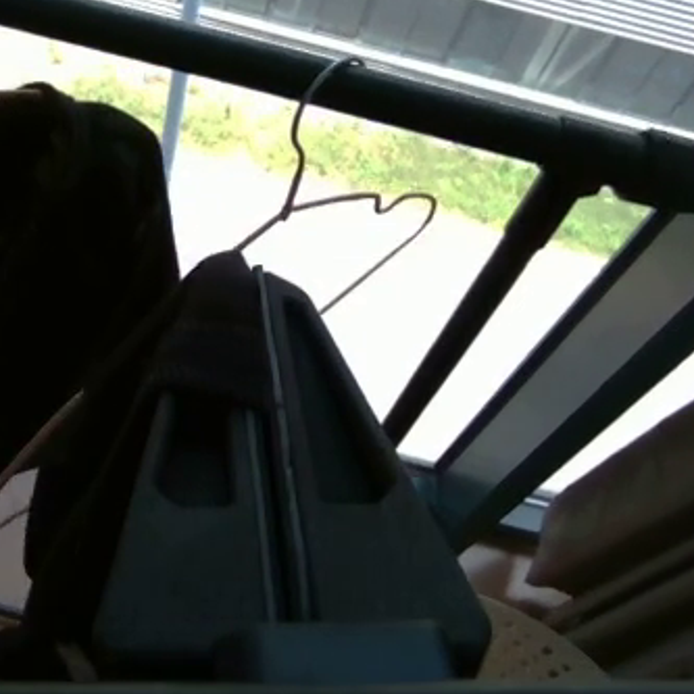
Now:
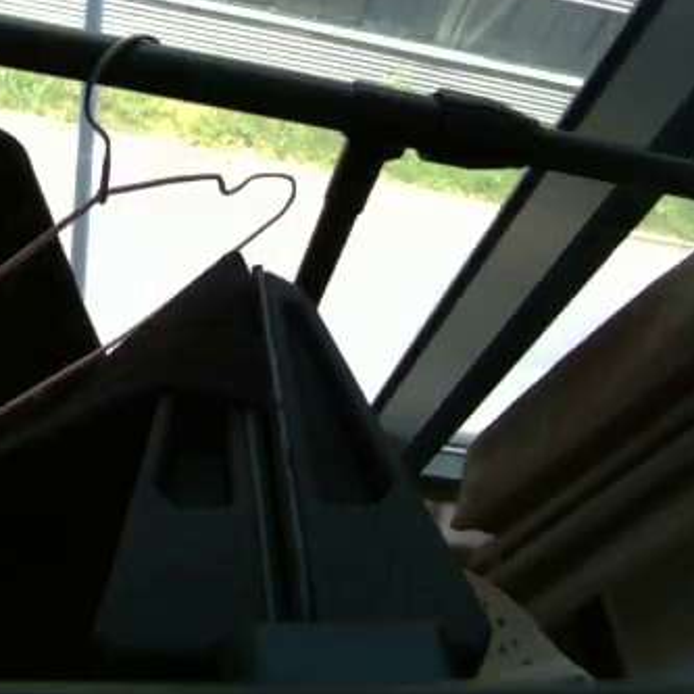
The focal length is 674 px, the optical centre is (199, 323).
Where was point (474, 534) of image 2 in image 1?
[550, 592]
